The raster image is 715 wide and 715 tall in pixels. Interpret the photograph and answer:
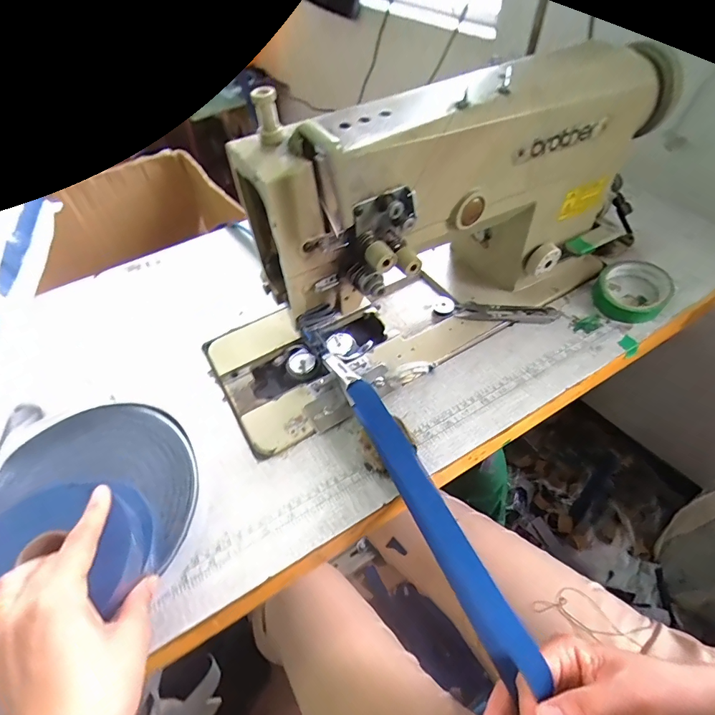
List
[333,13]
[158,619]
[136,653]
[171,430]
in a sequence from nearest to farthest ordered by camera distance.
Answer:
[136,653] < [158,619] < [171,430] < [333,13]

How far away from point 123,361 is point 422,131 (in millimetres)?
423

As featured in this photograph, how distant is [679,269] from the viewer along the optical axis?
655 mm

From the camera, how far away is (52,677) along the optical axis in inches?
8.63

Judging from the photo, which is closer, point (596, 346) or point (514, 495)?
point (596, 346)

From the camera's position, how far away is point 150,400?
462 mm

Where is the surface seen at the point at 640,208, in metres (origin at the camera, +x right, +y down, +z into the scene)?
(0.522, -0.275, 0.764)

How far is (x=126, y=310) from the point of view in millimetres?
549

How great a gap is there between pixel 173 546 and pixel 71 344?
30.3 centimetres

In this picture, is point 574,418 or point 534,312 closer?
point 534,312

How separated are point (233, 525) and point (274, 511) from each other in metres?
0.038

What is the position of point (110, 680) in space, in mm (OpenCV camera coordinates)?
(-137, 180, 230)

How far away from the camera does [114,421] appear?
0.407m

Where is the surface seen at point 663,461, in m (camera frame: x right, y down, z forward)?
(0.760, 0.258, 1.029)

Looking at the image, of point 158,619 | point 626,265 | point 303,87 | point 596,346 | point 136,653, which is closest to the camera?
point 136,653

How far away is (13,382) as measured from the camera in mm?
447

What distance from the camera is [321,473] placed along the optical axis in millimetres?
407

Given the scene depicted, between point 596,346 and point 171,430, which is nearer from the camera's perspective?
point 171,430

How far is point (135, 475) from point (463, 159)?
1.337 feet

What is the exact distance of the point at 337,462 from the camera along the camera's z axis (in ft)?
1.357

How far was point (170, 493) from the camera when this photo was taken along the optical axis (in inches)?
14.73

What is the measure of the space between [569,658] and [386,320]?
1.203ft

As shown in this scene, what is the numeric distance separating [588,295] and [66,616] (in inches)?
23.22
